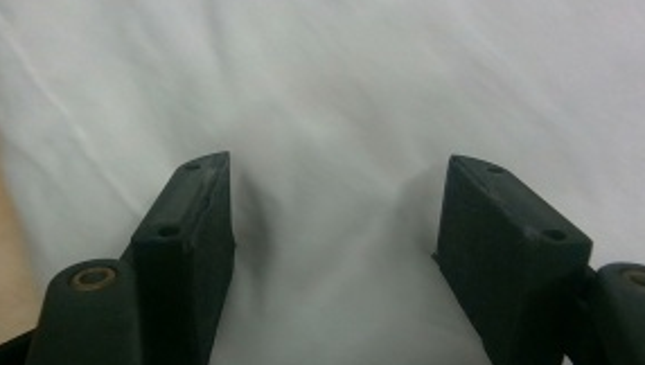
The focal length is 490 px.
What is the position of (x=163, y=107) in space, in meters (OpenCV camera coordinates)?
(-0.048, -0.023, 0.144)

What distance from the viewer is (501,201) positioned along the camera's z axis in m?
0.085

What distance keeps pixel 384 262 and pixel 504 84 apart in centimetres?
7.1

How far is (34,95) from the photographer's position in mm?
140

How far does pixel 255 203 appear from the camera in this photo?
0.127 metres

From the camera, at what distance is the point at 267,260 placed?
11.9cm

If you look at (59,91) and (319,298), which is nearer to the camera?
(319,298)

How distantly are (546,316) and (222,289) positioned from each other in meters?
0.057

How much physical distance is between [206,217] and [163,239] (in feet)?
0.040

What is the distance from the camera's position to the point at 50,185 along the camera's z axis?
0.433 ft

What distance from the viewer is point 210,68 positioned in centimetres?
14.8

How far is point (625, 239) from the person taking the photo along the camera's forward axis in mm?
139

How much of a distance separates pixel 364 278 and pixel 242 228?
33mm

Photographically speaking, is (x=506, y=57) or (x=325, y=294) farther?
(x=506, y=57)

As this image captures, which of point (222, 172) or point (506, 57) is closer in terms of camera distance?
point (222, 172)

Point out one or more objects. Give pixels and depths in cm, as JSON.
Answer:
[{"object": "white cloth", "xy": [380, 43], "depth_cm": 15.3}]

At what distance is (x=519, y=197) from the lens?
0.087 meters

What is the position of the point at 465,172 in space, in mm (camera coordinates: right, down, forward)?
(27, -2, 96)
